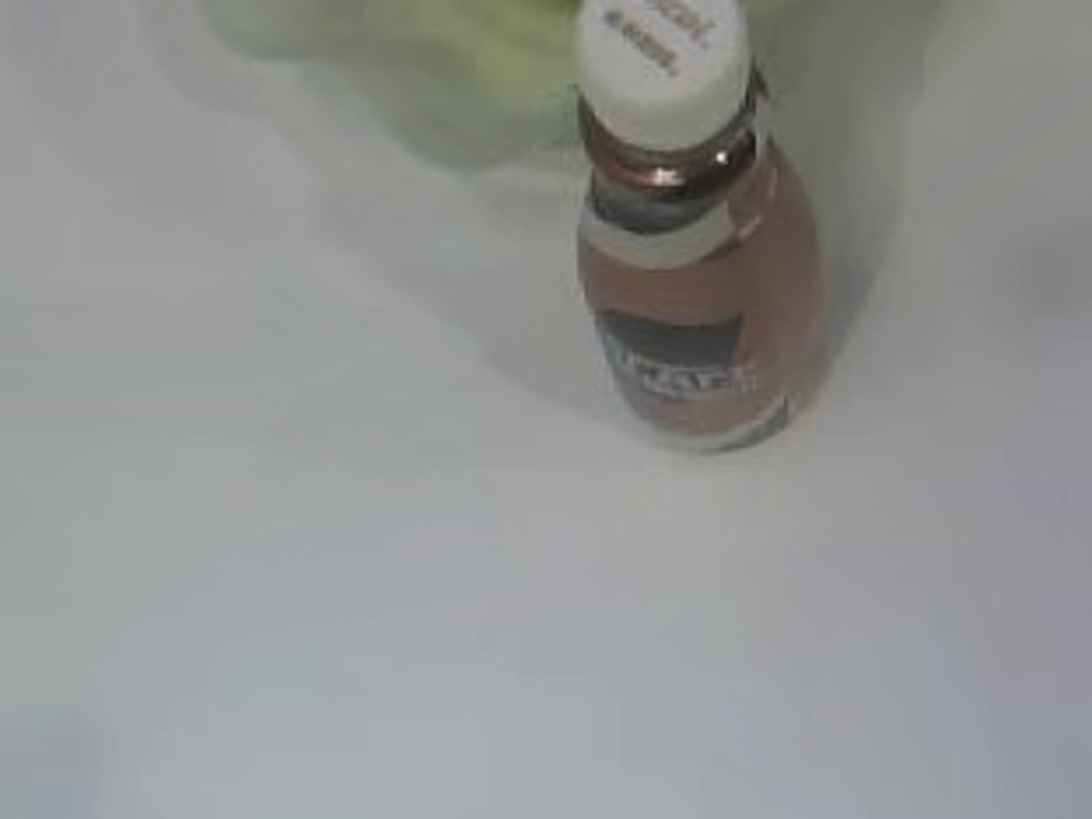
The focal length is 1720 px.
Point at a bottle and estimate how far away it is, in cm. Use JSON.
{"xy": [694, 243], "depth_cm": 35.8}
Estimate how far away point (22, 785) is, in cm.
46.0
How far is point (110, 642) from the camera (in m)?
0.47
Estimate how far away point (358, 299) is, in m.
0.48
